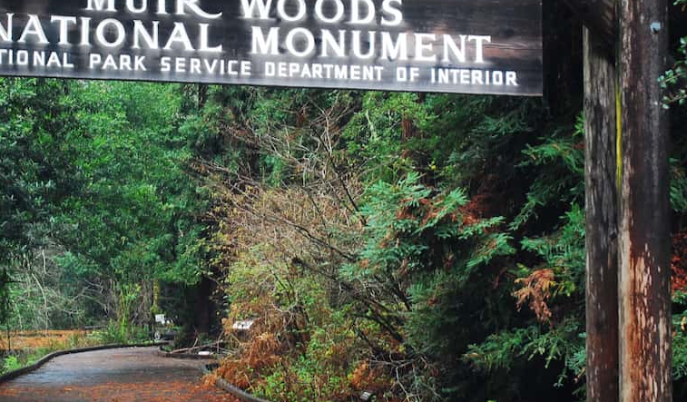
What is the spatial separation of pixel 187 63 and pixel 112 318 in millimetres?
48053

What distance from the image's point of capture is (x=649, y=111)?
301 inches

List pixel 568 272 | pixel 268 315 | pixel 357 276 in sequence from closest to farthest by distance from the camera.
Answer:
1. pixel 568 272
2. pixel 357 276
3. pixel 268 315

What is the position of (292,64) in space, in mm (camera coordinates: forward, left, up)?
(7355, 335, 895)

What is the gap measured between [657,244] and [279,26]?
2863mm

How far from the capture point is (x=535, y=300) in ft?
33.7

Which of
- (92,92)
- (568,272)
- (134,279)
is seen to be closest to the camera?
(568,272)

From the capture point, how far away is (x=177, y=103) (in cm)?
3254

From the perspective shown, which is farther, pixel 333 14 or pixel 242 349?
pixel 242 349

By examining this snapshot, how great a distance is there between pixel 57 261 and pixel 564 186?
37.8 m

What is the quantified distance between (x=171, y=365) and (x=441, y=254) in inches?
865

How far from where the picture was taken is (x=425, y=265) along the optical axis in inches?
474

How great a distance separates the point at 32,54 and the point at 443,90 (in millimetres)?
2727

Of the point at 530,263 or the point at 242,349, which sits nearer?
the point at 530,263

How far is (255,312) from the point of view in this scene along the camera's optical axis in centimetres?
1948

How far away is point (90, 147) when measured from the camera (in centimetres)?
2523

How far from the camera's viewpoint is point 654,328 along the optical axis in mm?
7476

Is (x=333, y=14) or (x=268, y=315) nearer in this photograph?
(x=333, y=14)

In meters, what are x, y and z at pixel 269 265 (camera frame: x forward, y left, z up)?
(17.85, 1.18, -1.03)

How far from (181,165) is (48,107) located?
12934 mm

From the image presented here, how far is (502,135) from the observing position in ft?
38.1

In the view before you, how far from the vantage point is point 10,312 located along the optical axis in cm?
2450

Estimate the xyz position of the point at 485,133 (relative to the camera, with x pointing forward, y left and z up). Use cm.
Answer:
(1173, -145, 69)
